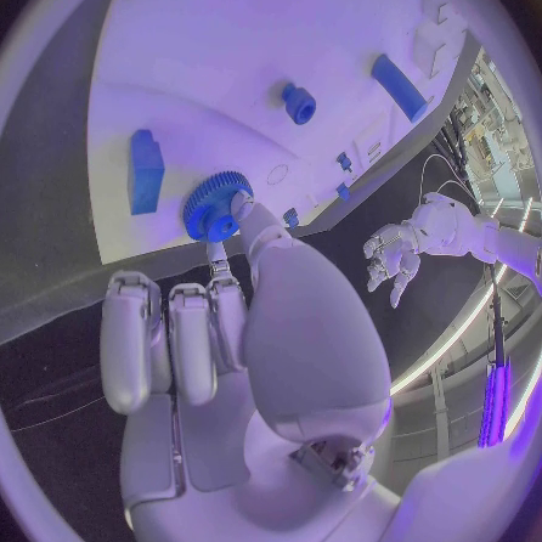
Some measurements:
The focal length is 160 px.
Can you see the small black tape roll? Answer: Nope
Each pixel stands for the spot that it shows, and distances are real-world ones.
how far pixel column 305, row 171 from pixel column 173, row 135
A rough figure will do. Reply in plain English. Answer: About 0.15m apart.
From where this photo was taken, how far away is the blue block near column 145, row 169? A rough figure will do. Reply in plain English. Answer: Depth: 0.04m.
dist pixel column 163, row 202 to pixel column 289, row 97? A rough figure will do. Reply in plain English. Answer: Just about 0.09m.
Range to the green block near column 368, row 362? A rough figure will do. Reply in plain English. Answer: I'd need a view that shows the green block, and this one doesn't.
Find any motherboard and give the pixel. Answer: I can't see the motherboard here.
